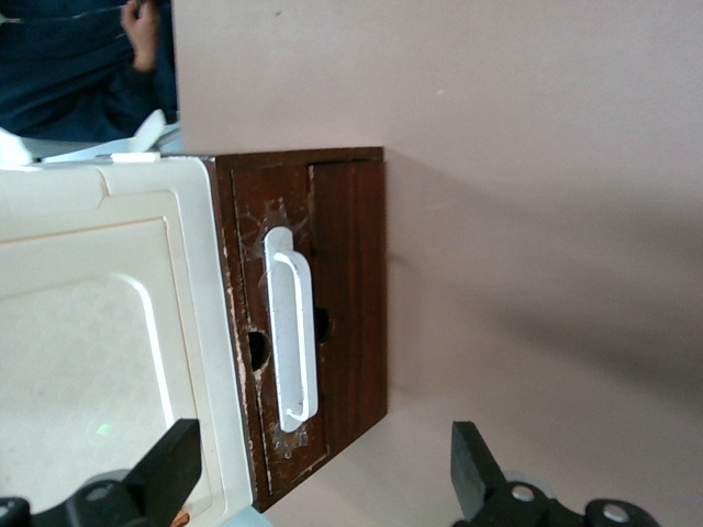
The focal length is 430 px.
What's the depth of the long white bar handle in this frame? No need to be exact. Reply in plain English. -> The scene depth at the long white bar handle is 398 mm.
gripper axis vs the long white bar handle: inside 40 mm? Write 1 for yes and 0 for no. -> 0
